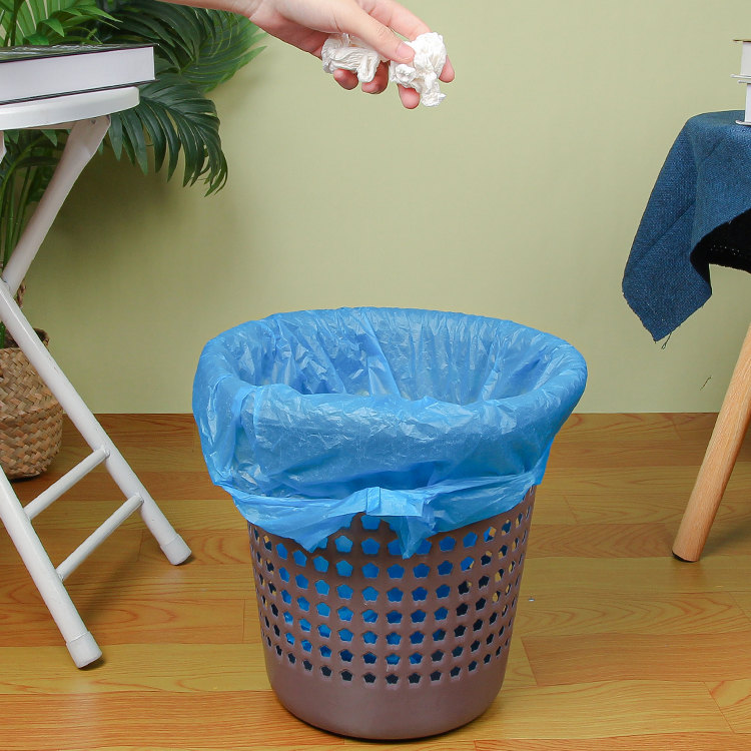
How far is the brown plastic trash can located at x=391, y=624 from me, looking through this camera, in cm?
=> 98.7 centimeters
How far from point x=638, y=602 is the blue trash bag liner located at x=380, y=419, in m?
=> 0.452 meters
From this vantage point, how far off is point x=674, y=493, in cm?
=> 147.4 centimeters
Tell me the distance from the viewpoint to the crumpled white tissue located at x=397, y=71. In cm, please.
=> 96.6 centimeters
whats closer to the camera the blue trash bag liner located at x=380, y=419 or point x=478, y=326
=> The blue trash bag liner located at x=380, y=419
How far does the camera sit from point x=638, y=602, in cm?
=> 123.4 centimeters
